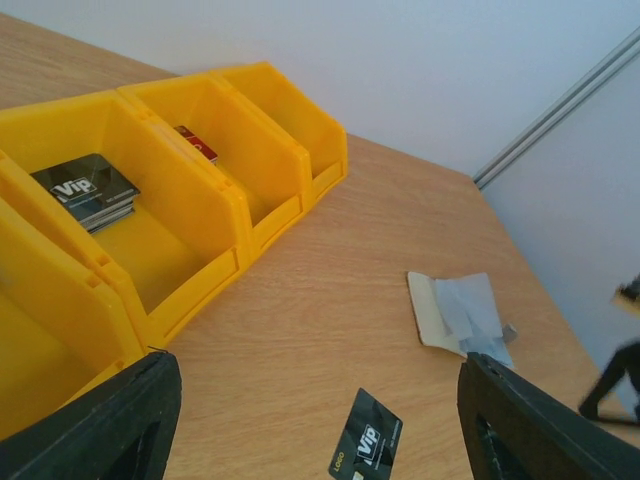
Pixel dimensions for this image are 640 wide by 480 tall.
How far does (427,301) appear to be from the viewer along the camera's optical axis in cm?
49.7

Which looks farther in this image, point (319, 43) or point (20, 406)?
point (319, 43)

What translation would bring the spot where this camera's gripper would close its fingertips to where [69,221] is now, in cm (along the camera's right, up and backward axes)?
(-14.6, 4.3, -13.3)

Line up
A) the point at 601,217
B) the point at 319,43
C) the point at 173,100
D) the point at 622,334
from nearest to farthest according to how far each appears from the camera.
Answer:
the point at 173,100
the point at 319,43
the point at 622,334
the point at 601,217

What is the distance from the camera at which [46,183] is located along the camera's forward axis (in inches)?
11.78

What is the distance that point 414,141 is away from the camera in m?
0.76

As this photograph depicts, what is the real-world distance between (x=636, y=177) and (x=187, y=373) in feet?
2.56

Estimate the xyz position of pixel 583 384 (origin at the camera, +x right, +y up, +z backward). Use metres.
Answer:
(0.406, -0.224, -0.589)

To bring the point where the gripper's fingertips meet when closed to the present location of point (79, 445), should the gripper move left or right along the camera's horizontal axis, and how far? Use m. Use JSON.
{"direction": "left", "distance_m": 0.036}

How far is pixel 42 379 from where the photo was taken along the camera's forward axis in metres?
0.24

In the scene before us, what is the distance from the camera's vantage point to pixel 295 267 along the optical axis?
0.42 m

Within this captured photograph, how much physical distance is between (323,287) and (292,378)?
0.11 metres

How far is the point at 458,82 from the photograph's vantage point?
0.67m

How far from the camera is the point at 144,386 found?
3.01 inches

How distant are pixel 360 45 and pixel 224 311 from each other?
43.4 centimetres

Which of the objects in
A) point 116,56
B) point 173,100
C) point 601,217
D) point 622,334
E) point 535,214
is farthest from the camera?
point 535,214

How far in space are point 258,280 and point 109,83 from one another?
28.7cm

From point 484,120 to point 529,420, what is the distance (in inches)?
31.52

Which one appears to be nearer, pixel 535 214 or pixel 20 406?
pixel 20 406

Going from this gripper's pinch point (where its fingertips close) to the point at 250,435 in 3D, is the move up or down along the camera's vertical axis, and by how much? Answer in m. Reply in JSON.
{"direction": "down", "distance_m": 0.112}

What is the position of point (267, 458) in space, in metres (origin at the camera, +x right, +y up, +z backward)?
(-0.036, -0.161, -0.282)

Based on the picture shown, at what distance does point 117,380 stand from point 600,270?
825mm

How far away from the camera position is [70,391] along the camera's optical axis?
244mm

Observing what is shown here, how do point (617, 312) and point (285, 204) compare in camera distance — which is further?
point (617, 312)

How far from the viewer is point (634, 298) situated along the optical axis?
0.35 m

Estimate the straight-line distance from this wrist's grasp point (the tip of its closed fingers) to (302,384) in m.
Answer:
0.26

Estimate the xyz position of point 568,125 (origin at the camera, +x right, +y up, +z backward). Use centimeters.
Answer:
(50.0, 22.2, -77.0)
